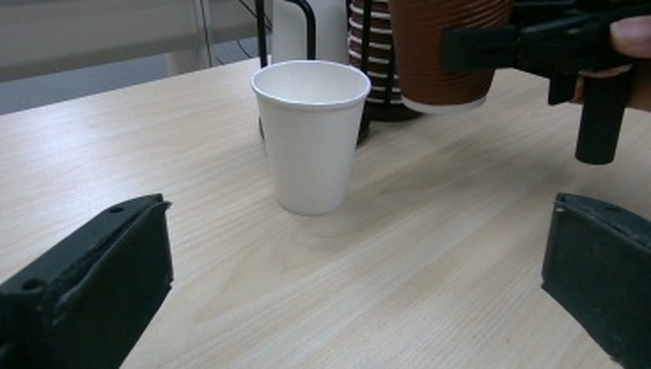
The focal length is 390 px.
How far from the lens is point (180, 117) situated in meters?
0.392

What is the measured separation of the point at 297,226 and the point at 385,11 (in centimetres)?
21.5

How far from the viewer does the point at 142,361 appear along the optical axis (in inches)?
7.33

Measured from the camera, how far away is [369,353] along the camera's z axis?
19.2cm

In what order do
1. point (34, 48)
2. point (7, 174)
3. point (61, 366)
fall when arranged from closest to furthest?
point (61, 366)
point (7, 174)
point (34, 48)

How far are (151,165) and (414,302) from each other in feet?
0.777

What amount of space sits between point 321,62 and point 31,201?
235 mm

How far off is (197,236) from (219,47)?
171.2 centimetres

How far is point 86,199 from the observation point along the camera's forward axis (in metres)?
0.285

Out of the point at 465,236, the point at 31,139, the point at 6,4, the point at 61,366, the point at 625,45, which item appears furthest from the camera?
the point at 6,4

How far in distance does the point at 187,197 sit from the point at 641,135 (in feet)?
1.415

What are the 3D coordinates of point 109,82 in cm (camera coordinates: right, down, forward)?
(-109.4, -51.6, 192.9)

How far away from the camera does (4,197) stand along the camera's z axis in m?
0.284

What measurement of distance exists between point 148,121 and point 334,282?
27.1 centimetres

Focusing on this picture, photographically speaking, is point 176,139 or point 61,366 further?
point 176,139

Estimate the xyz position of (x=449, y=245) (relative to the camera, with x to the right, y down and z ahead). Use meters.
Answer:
(0.081, 0.040, 0.253)

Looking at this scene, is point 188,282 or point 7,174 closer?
point 188,282

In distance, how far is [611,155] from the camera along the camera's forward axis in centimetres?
26.2

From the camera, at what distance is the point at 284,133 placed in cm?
23.5

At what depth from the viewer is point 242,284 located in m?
0.225

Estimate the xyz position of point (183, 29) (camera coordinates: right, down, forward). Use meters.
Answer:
(-0.566, -0.619, 1.519)

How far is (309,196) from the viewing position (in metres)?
0.263
